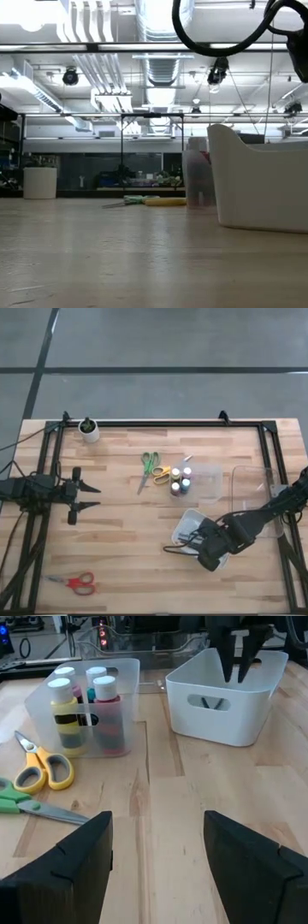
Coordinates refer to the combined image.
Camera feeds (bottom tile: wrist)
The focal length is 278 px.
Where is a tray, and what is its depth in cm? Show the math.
Pixel: (217, 710)
Edges: (165, 679), (270, 702)
Span in pixels = sqrt((270 - 165)**2 + (702 - 679)**2) = 107 px
True span ~ 13.5 cm
Distance = focal length * true span / span in pixels = 278 * 13.5 / 107 = 35.1 cm
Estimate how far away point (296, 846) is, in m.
0.244
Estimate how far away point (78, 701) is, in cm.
36.1
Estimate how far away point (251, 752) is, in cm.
36.6
